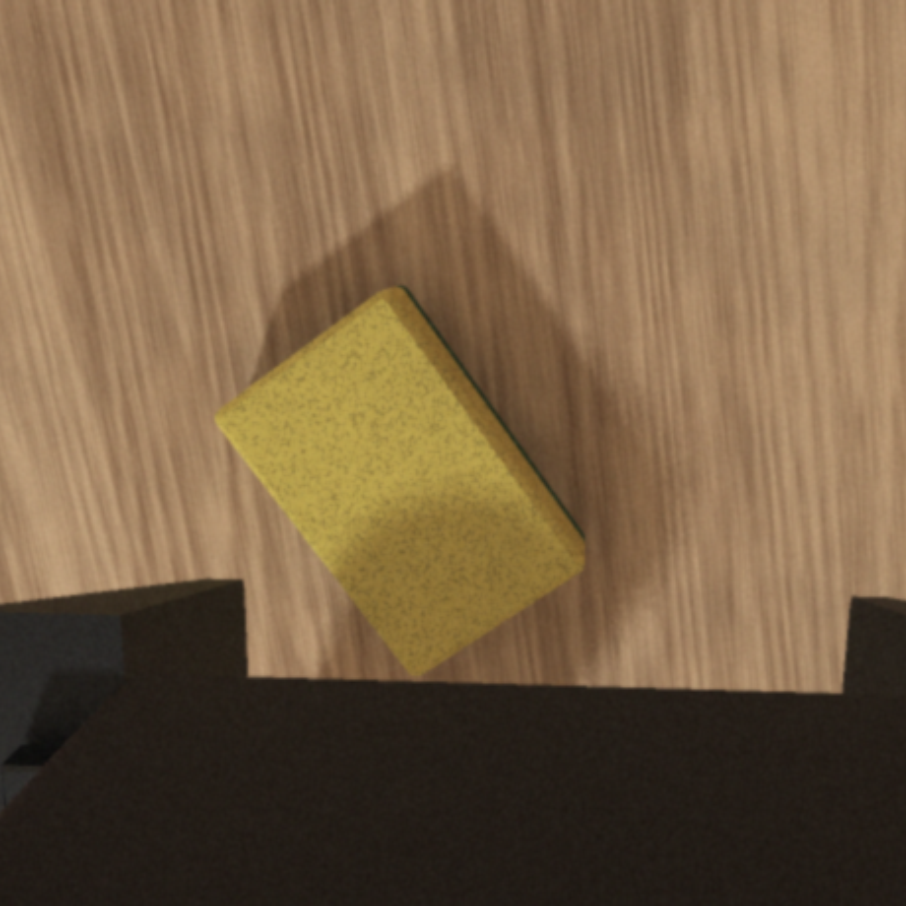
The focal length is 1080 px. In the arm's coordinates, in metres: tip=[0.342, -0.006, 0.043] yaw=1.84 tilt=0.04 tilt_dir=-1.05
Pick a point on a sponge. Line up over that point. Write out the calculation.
Sponge: pixel (404, 481)
Going straight down, the gripper lands at: (567, 456)
Offset right in the image ≈ -0.042 m
Offset up in the image ≈ -0.003 m
Image right, in the arm's axes = (cos(yaw), sin(yaw)) = (cos(1.84), sin(1.84)) = (-0.266, 0.964)
Image up, in the arm's axes = (-sin(yaw), cos(yaw)) = (-0.964, -0.266)
Move = offset right · image right + offset up · image up = -0.042 · (-0.266, 0.964) + (-0.003) · (-0.964, -0.266) = (0.014, -0.040) m
Goal = tip + move = (0.342, -0.006) + (0.014, -0.040) = (0.356, -0.046) m
Length of the move = √(0.014² + (-0.040)²) = 0.042 m
Lined up before moving (within 0.02 m)? 0.042 ≥ 0.02, so no
